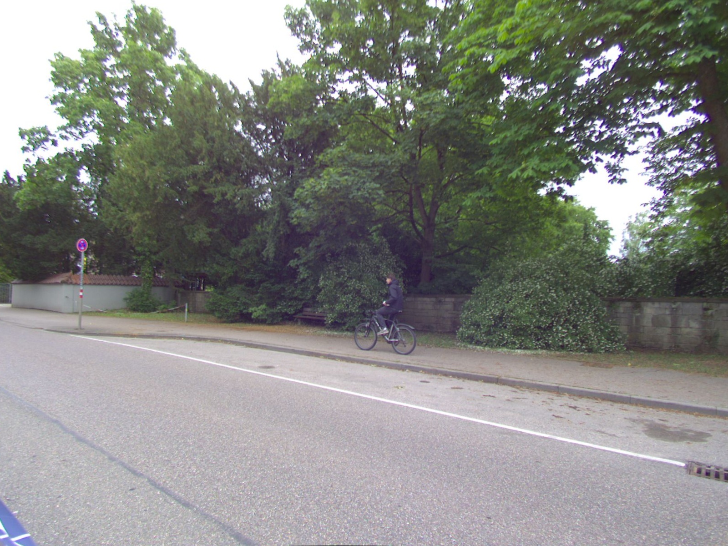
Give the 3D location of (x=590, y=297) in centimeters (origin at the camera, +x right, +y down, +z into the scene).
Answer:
(566, 61, 1165)

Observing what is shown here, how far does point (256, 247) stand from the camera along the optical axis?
1743cm

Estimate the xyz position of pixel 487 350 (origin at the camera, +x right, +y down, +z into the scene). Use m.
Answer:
(3.06, 1.87, 11.40)

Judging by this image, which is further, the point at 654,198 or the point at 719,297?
the point at 654,198

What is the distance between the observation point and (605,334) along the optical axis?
1158 centimetres

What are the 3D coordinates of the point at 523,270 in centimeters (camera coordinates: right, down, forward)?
(400, -8, 1163)

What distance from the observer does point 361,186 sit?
11367mm

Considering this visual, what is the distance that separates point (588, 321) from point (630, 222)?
74.6 m

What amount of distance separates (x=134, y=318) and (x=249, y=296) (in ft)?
21.2

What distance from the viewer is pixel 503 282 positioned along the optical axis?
12.6 metres

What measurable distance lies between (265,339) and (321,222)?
409 centimetres

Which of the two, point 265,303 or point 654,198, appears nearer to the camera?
point 654,198

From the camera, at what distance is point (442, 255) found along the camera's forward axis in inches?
706

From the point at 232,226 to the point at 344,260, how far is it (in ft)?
19.2

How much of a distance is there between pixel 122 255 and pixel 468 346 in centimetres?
2167

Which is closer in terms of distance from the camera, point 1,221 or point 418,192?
point 418,192

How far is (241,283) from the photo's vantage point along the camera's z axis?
62.6 feet

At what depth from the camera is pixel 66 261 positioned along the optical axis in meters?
29.0

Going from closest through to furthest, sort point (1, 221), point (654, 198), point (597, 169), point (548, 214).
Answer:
point (597, 169) < point (654, 198) < point (548, 214) < point (1, 221)

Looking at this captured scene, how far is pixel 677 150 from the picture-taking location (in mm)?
14244

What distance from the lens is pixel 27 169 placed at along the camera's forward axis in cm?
2144

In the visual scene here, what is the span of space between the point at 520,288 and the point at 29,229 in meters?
23.9

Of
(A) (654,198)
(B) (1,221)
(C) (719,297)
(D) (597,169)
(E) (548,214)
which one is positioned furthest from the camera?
(B) (1,221)
